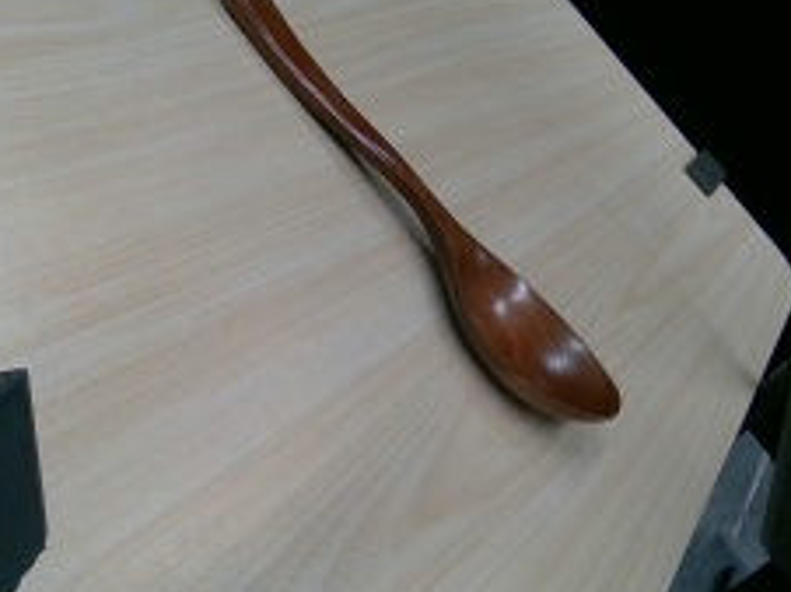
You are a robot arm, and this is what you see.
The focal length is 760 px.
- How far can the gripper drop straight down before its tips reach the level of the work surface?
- 0.059m.
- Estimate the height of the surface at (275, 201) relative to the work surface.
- 0.000m.
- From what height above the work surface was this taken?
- 0.135m.
